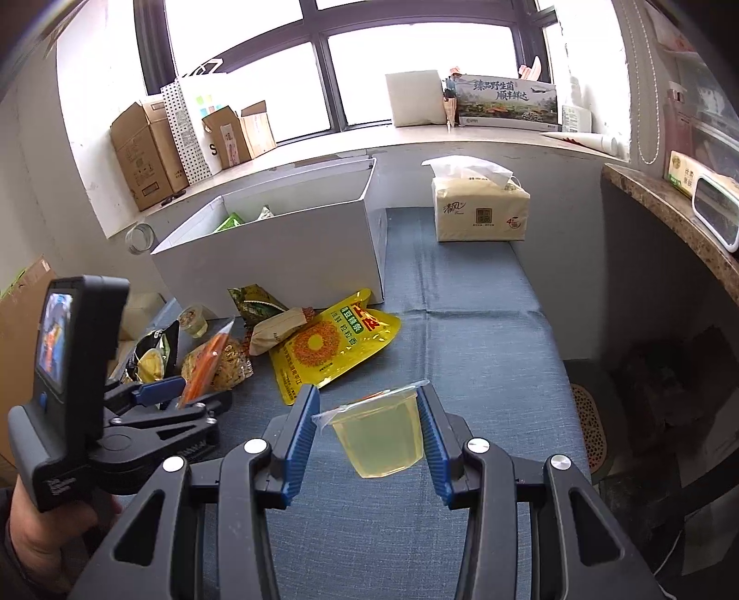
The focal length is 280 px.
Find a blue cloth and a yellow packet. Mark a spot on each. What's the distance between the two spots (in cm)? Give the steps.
Blue cloth: pixel (475, 332), depth ≈ 25.8 cm
Yellow packet: pixel (342, 336), depth ≈ 26.3 cm
Gap across the image ≈ 12.7 cm
Depth gap = 26.3 − 25.8 = 0.5 cm
Distance = √(gap across the image² + depth gap²) = √(12.7² + 0.5²) = 12.7 cm
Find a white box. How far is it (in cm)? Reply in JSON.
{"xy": [322, 249], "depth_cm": 27.1}
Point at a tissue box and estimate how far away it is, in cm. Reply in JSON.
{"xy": [470, 209], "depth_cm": 34.4}
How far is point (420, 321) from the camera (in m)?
0.281
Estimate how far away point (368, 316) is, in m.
0.266
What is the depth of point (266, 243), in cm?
26.9
